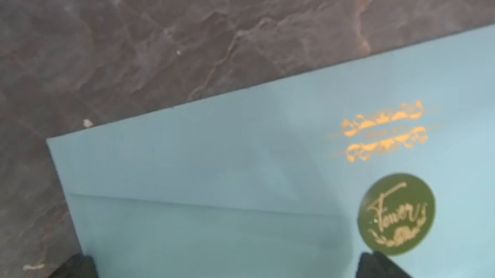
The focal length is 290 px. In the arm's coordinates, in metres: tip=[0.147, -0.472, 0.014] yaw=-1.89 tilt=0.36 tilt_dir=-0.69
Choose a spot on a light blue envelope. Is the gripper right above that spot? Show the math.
Light blue envelope: at (217, 176)
Where the gripper would land: (223, 254)
Error right in the picture: about -0.002 m
Error up in the picture: about 0.027 m
Picture right, in the arm's axes = (cos(yaw), sin(yaw)) = (cos(-1.89), sin(-1.89)) = (-0.314, -0.949)
Picture up, in the arm's axes = (-sin(yaw), cos(yaw)) = (0.949, -0.314)
Move = error right * picture right + error up * picture up = -0.002 * (-0.314, -0.949) + 0.027 * (0.949, -0.314) = (0.026, -0.007) m
Target = tip + move = (0.147, -0.472) + (0.026, -0.007) = (0.173, -0.479) m
Length of the move = sqrt(0.026^2 + (-0.007)^2) = 0.027 m
Lined up (within 0.02 m)? 0.027 >= 0.02, so no
